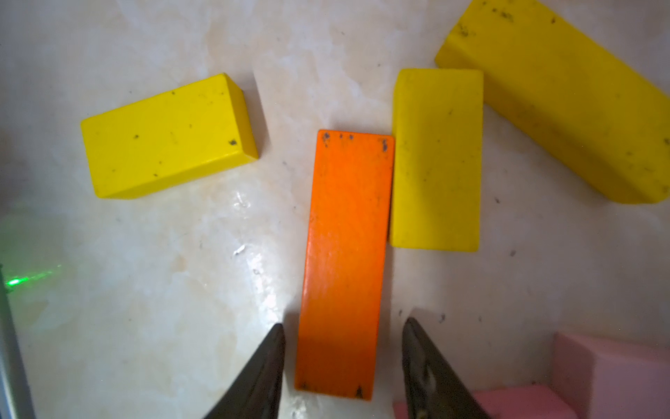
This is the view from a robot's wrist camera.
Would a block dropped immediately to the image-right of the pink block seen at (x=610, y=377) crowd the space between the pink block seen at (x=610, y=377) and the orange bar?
no
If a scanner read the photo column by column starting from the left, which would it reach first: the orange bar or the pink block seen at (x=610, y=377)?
the orange bar
